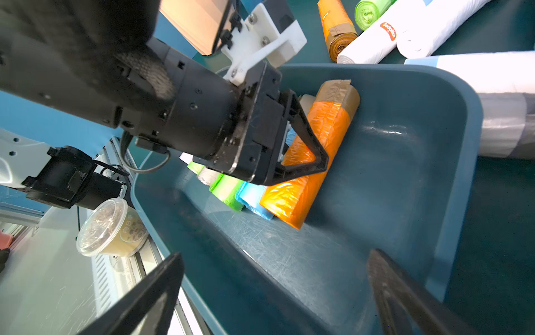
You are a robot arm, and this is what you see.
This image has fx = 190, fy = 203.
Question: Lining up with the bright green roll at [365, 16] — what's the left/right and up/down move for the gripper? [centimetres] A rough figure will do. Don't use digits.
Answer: Fifteen centimetres to the right; fifteen centimetres up

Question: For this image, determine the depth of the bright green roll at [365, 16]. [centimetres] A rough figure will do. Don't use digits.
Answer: Thirty-one centimetres

